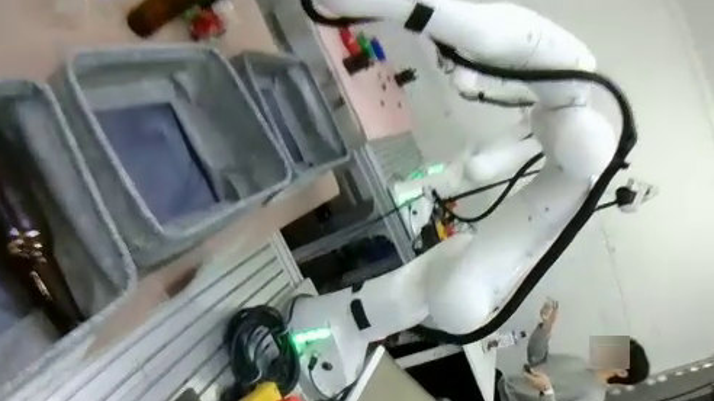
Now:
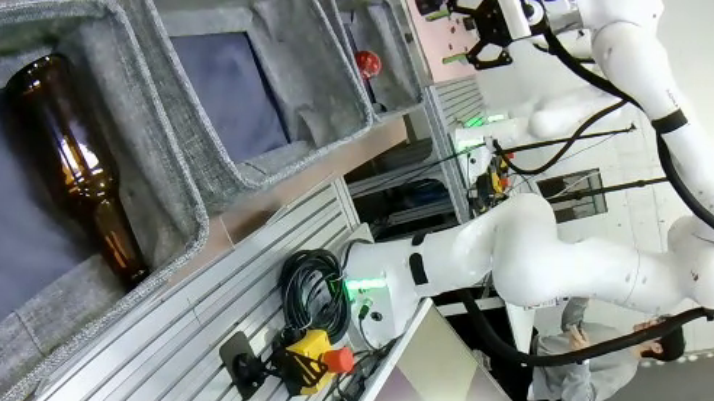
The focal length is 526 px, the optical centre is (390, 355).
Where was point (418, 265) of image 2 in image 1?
[359, 310]
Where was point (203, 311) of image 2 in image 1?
[152, 370]
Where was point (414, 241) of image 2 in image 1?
[353, 289]
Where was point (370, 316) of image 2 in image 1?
[320, 366]
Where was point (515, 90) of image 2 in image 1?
[452, 141]
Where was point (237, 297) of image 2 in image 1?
[184, 355]
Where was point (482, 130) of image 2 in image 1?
[421, 181]
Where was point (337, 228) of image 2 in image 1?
[280, 285]
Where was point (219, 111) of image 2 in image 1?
[148, 177]
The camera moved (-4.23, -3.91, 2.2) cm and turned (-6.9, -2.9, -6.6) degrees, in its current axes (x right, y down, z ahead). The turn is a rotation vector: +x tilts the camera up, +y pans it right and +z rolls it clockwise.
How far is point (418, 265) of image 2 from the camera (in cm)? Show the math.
Same point in image 1: (359, 310)
Lens distortion: small
With the camera's turn undone = (359, 310) rotated by (6.9, 2.9, 6.6) degrees = (394, 244)
Shift in x = 394 − 418 = -24 px
Pixels from centre = 394 − 390 = 4 px
Depth = (focal length × move right − pixels from centre × move ahead) ÷ shift = (526 × (-4.23) − 4 × 2.2) ÷ (-24) = (-2224.98 − 8.8) ÷ (-24) = -2233.78 ÷ (-24) = 93.1 cm
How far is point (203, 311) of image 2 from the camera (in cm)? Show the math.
Same point in image 1: (152, 370)
Lens distortion: too large to triangulate
Depth ≈ 65.6 cm
